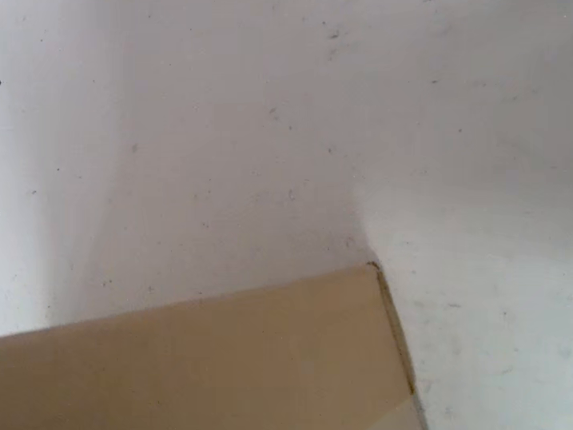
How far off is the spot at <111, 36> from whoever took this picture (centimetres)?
roughly 29.1 cm
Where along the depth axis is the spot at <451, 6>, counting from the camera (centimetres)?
roughly 18.9 cm
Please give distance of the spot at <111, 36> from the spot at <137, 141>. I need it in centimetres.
roughly 6.1 cm
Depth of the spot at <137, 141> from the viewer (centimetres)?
roughly 28.0 cm
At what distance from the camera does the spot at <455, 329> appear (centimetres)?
roughly 19.0 cm
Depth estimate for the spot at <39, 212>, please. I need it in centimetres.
roughly 33.3 cm
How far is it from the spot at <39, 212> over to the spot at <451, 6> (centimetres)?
roughly 26.8 cm
